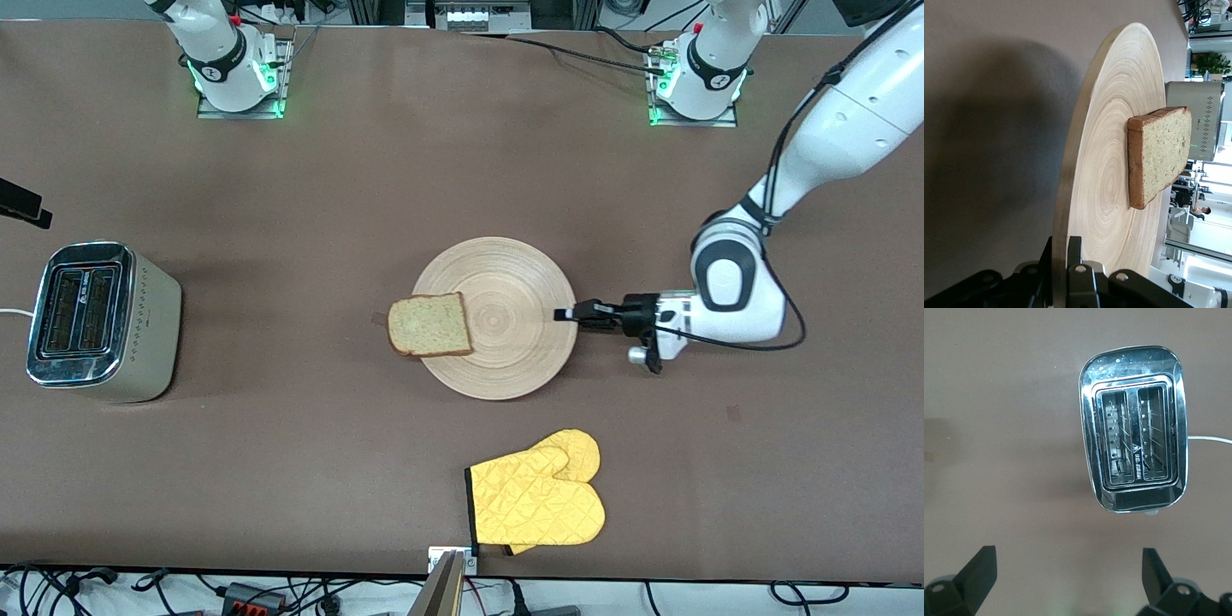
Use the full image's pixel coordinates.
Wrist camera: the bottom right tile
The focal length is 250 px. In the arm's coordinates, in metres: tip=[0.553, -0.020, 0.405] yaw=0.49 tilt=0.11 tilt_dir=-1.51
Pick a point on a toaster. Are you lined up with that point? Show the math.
Toaster: at (1134, 430)
Going straight down, the gripper lands at: (1089, 450)
Offset right in the picture ≈ 0.073 m
Offset up in the picture ≈ 0.061 m
Picture right, in the arm's axes = (cos(yaw), sin(yaw)) = (cos(0.49), sin(0.49)) = (0.882, 0.471)
Picture up, in the arm's axes = (-sin(yaw), cos(yaw)) = (-0.471, 0.882)
Move = offset right · picture right + offset up · picture up = 0.073 · (0.882, 0.471) + 0.061 · (-0.471, 0.882) = (0.036, 0.088) m
New position = tip + move = (0.553, -0.020) + (0.036, 0.088) = (0.589, 0.068) m
Distance to move = √(0.036² + 0.088²) = 0.095 m
Lined up (within 0.02 m)? 0.095 ≥ 0.02, so no
